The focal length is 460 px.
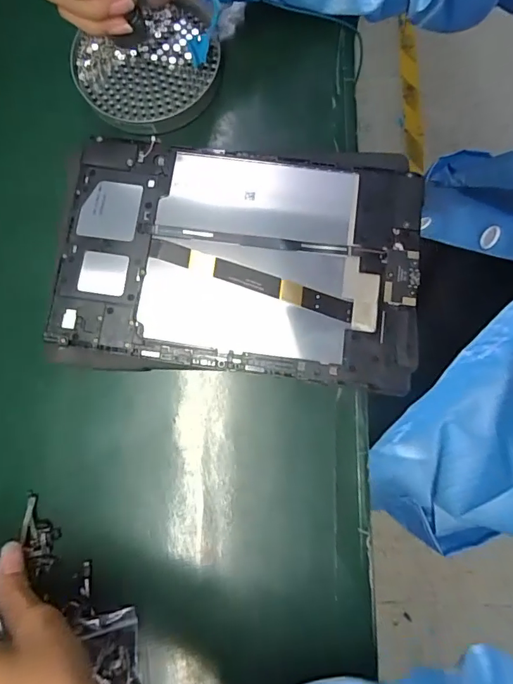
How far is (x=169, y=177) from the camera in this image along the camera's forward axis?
0.304 metres

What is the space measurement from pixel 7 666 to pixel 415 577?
1.013 m

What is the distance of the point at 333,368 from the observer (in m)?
0.301

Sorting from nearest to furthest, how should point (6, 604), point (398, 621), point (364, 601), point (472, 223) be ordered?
point (6, 604), point (364, 601), point (472, 223), point (398, 621)

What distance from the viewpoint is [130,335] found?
0.987 ft

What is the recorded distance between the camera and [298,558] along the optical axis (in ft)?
1.071

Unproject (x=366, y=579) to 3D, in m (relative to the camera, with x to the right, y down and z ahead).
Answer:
(0.068, 0.141, 0.321)

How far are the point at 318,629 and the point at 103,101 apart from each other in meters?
0.389

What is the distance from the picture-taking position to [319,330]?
303 mm

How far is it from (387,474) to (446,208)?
0.257 metres

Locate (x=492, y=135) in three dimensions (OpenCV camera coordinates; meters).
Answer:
(0.520, -0.462, 0.952)

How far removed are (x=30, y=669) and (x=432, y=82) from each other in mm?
1143

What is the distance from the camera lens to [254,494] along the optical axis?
12.85 inches

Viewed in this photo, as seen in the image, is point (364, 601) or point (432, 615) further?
point (432, 615)

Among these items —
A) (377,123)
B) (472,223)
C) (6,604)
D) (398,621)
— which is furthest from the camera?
(377,123)

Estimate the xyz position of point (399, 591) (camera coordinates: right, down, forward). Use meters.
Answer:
(0.297, 0.498, 1.078)

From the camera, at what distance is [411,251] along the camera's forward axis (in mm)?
300

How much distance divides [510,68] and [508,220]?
773 mm

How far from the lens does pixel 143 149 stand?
30.3cm

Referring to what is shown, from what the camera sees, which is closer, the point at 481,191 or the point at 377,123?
the point at 481,191

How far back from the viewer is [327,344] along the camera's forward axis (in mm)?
303

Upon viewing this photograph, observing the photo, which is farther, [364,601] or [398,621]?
[398,621]

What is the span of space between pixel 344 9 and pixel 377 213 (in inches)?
6.38
